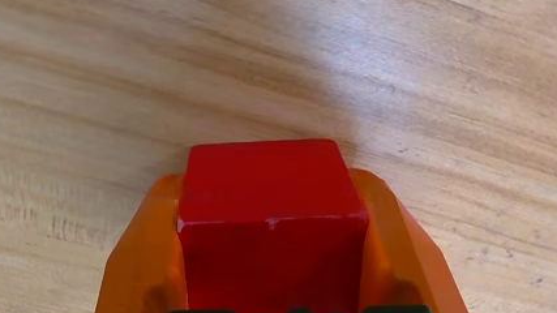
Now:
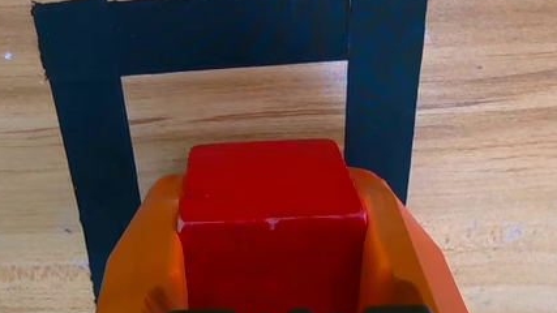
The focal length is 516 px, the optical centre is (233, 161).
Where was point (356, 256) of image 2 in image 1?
on the gripper
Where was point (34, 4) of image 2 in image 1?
out of view
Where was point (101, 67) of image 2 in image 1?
out of view
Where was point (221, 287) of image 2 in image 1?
moved
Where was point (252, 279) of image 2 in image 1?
moved
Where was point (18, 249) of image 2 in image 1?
out of view
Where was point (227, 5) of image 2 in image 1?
out of view
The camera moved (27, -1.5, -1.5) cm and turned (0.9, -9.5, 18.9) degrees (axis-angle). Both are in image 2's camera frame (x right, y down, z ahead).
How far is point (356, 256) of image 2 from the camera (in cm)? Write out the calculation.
Same point in image 1: it moves with the camera, so can't triangulate
Estimated depth ~ 11.1 cm
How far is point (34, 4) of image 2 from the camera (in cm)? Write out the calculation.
Same point in image 1: out of view, so can't triangulate
Estimated depth ~ 13.3 cm
